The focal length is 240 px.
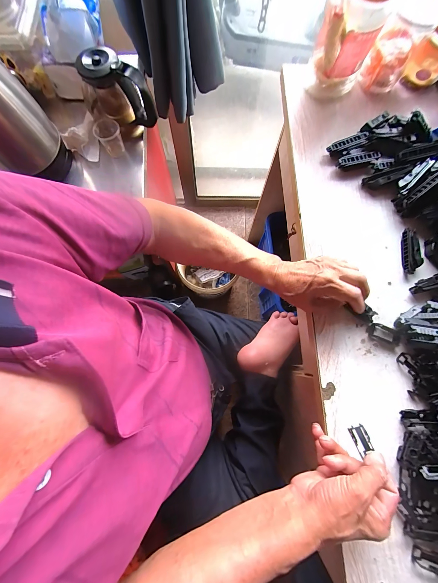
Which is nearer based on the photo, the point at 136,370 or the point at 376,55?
the point at 136,370

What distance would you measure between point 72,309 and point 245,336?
17.13 inches

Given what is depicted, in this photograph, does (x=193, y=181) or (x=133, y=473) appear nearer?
(x=133, y=473)

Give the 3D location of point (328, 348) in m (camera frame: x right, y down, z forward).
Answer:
(0.173, 0.091, 0.376)

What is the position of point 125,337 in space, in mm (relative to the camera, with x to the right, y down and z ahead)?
(-104, 51, 266)

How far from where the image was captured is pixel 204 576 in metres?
0.24

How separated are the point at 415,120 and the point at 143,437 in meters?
0.67

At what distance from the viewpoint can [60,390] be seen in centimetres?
17.3

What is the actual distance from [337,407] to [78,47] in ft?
2.65

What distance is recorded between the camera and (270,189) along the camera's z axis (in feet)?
2.75

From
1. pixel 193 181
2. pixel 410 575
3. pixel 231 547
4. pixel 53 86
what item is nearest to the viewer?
pixel 231 547

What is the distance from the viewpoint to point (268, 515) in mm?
270

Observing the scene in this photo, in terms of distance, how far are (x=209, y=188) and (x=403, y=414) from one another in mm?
1307

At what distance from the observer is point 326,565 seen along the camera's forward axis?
1.194 feet

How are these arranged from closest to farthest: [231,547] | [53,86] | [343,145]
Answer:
[231,547] → [343,145] → [53,86]

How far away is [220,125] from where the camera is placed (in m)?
1.28

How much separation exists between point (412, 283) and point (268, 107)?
1208mm

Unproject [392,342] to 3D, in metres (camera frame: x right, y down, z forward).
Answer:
(0.273, 0.080, 0.375)

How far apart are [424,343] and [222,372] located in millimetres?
336

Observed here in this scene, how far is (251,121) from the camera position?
49.63 inches

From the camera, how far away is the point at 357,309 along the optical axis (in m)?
0.35

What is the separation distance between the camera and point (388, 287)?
402 mm
